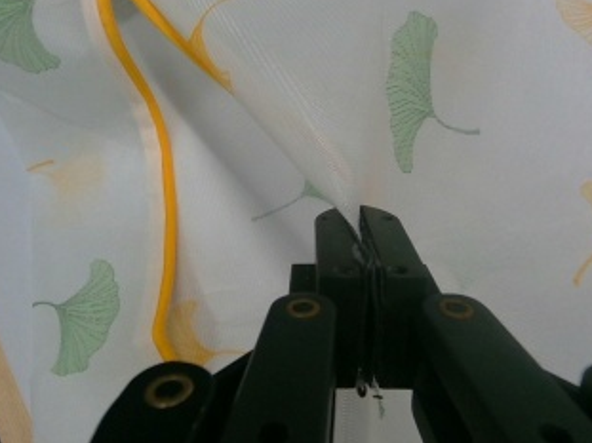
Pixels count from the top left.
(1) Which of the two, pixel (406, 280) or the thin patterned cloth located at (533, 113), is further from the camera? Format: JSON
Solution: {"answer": "thin patterned cloth located at (533, 113)"}
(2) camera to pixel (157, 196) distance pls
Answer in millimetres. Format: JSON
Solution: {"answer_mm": 228}
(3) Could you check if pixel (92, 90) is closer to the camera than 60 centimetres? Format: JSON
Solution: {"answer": true}
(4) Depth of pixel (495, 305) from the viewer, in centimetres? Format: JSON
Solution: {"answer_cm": 18.1}
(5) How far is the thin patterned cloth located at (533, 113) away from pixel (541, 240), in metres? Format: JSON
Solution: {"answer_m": 0.068}
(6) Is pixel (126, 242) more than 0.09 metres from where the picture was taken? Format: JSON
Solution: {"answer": true}
